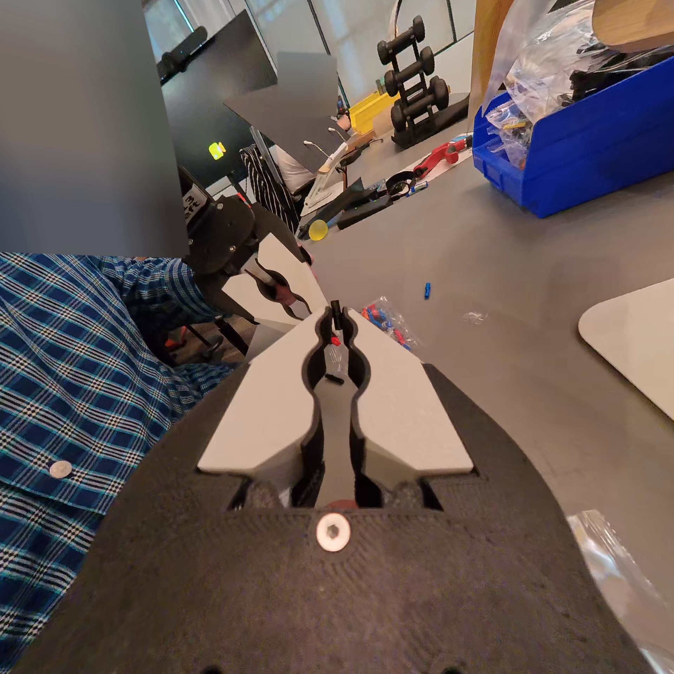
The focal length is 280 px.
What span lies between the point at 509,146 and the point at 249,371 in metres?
0.466

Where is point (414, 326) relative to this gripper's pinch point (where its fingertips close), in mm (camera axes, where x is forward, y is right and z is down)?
(140, 79, 4)

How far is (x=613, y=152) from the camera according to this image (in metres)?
0.271

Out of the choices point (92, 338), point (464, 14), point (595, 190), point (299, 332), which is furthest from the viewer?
point (464, 14)

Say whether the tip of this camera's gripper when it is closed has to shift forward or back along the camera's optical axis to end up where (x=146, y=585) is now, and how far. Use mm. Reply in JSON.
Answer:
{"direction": "back", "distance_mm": 109}

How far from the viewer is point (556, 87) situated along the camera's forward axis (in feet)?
0.925

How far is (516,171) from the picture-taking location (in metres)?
0.323

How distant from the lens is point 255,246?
0.239 m

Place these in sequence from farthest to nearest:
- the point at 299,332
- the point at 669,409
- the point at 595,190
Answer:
1. the point at 595,190
2. the point at 669,409
3. the point at 299,332

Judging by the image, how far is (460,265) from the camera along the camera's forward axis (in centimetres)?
33.2

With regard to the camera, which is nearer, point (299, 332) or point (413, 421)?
point (413, 421)

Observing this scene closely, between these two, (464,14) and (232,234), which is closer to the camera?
(232,234)

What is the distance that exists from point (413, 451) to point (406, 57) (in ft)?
17.201

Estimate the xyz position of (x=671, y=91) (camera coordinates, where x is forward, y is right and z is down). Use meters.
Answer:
(0.236, 0.279, -0.205)

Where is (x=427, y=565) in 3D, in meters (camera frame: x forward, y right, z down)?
(0.045, 0.015, 0.037)

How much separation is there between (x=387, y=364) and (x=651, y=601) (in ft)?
0.475

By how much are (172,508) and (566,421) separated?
0.205 m

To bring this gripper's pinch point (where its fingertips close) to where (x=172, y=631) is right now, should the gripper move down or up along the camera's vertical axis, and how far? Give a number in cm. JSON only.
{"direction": "down", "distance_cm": 5.6}

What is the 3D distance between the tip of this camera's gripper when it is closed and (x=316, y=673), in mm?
130

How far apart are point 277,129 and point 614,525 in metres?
1.009

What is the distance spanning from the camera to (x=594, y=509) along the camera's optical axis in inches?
5.43

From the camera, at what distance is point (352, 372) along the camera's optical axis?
0.359 feet

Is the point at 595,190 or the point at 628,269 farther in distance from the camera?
the point at 595,190

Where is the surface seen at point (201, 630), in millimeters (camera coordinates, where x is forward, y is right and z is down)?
(39, -19, 41)

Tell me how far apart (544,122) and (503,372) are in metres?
0.234

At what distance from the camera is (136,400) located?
226 mm

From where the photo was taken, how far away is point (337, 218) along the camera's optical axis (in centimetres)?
74.7
